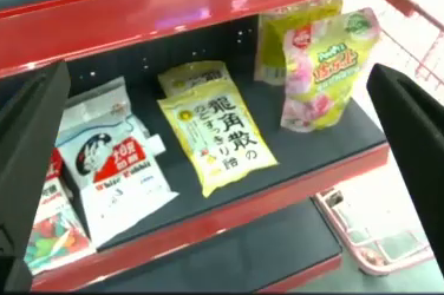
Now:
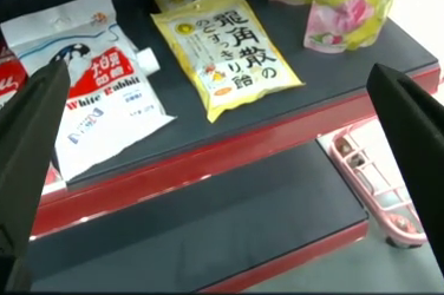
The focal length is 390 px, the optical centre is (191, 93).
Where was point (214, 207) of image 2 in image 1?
[210, 242]
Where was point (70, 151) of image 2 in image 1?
[99, 224]
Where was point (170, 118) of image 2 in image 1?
[174, 194]
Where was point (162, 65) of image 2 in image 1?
[167, 147]
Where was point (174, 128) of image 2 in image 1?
[177, 202]
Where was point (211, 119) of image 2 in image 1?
[206, 195]
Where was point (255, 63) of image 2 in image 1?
[240, 146]
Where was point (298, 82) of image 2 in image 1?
[274, 162]
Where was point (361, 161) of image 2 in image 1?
[339, 198]
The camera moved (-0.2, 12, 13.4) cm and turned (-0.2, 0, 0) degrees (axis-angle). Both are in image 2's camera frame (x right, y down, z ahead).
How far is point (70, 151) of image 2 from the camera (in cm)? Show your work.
Match in image 1: (99, 224)
Lens distortion: small
Without the rotation = (99, 224) rotated by (0.2, 0, 0) degrees = (99, 222)
Disparity in y = 222 - 151 = 71 px
Pixels from centre = 222 - 93 = 129 px
Depth = (focal length * move down - pixels from centre * move ahead) / disparity = (390 * 12 - 129 * 13.4) / 71 = (4680 - 1728.6) / 71 = 2951.4 / 71 = 41.6 cm
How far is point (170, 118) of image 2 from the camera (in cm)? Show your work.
Match in image 1: (174, 194)
Lens distortion: small
Without the rotation = (174, 194) rotated by (0.2, 0, 0) degrees = (174, 193)
Disparity in y = 193 - 118 = 75 px
Pixels from centre = 193 - 93 = 100 px
Depth = (focal length * move down - pixels from centre * move ahead) / disparity = (390 * 12 - 100 * 13.4) / 75 = (4680 - 1340) / 75 = 3340 / 75 = 44.5 cm
